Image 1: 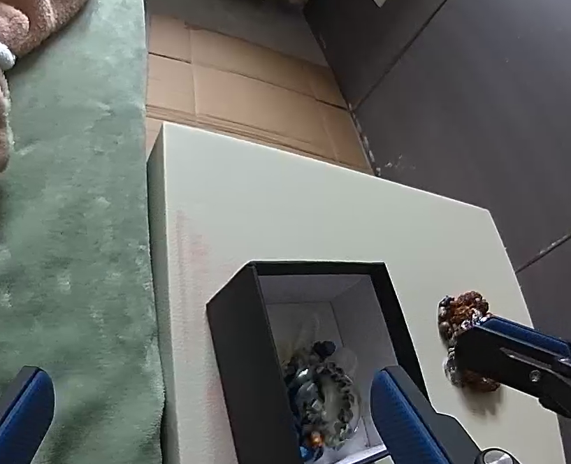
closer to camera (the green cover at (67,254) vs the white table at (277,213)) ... green cover
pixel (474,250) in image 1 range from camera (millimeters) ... 473
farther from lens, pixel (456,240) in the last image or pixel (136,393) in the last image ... pixel (456,240) in the last image
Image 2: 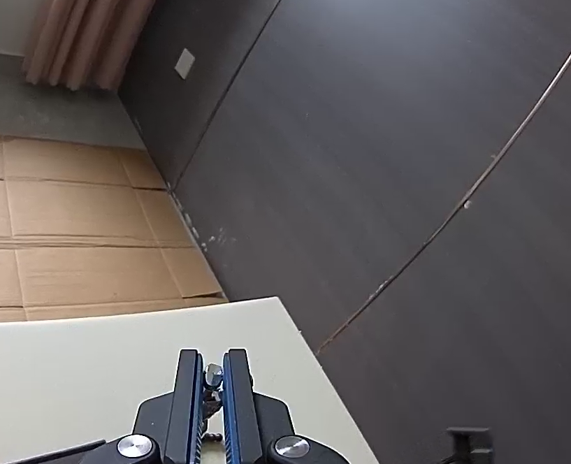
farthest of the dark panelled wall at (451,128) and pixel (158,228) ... pixel (158,228)
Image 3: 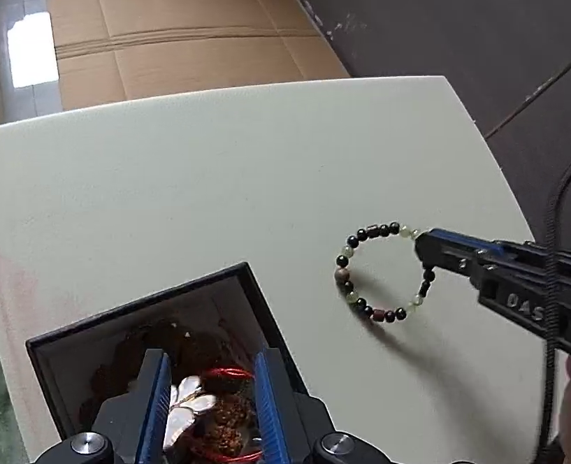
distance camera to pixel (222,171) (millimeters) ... 277
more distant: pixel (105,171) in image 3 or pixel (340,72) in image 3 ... pixel (340,72) in image 3
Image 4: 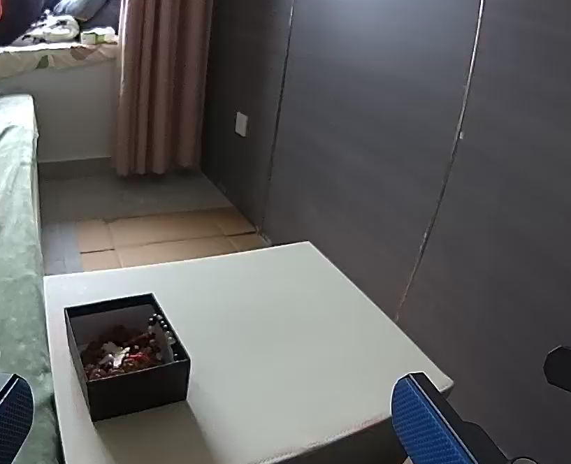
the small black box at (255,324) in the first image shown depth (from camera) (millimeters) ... 211
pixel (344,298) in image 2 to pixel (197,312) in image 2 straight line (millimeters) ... 511
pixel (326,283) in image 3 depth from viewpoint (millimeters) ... 276
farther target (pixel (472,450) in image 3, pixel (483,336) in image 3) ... pixel (483,336) in image 3
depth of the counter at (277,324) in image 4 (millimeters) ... 551
